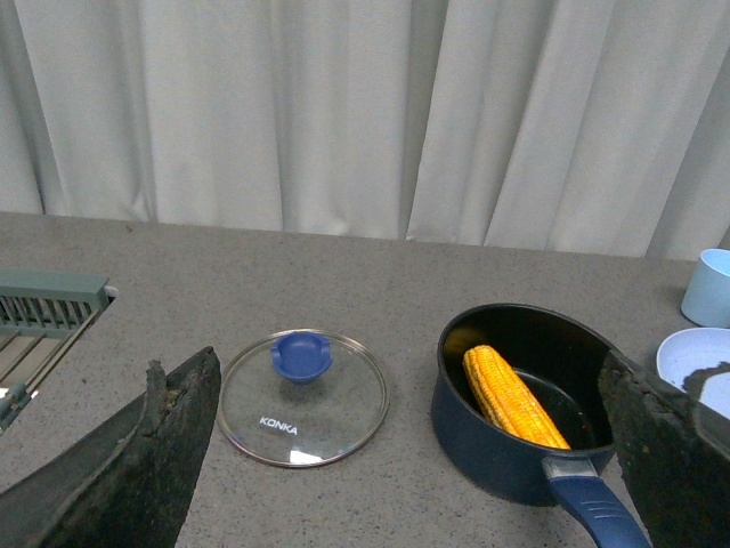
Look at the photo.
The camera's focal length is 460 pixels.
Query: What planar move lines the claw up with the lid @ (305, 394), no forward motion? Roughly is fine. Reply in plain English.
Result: 7 cm left and 25 cm down, roughly.
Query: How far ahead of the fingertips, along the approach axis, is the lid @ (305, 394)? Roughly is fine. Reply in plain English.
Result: 25 cm along the approach axis.
